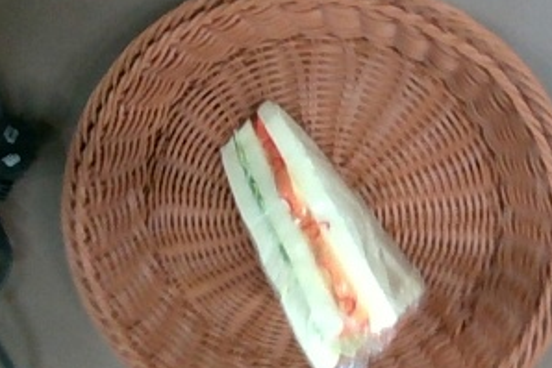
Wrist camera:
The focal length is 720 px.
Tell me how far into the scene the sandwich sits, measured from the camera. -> Roughly 0.36 m from the viewpoint.
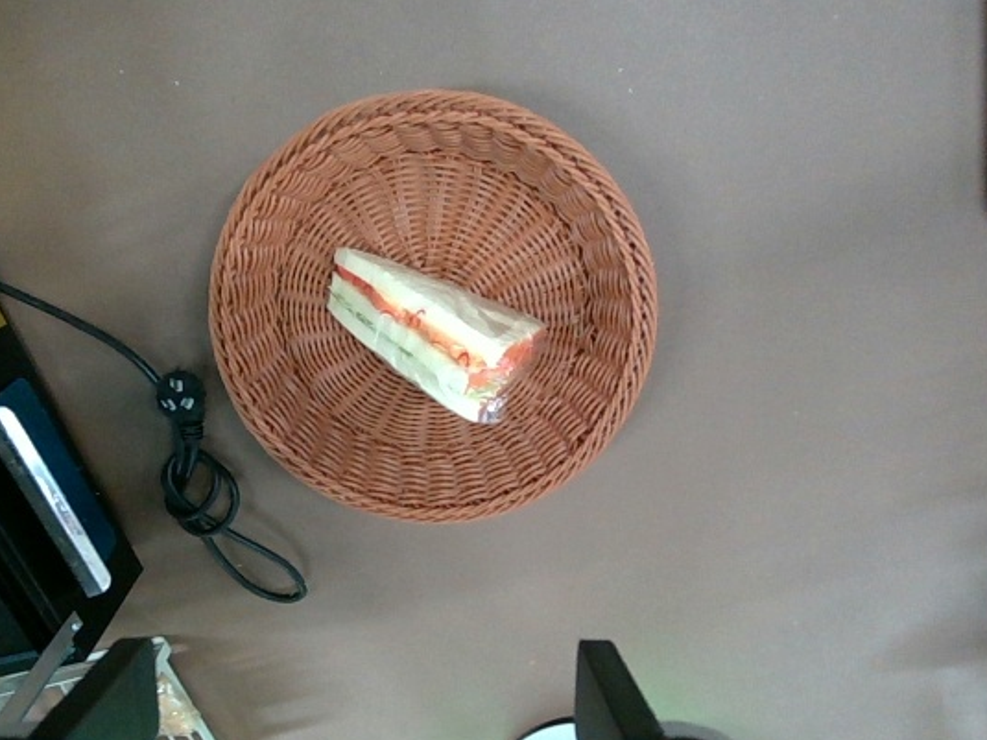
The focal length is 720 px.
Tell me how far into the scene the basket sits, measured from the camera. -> Roughly 0.47 m from the viewpoint.
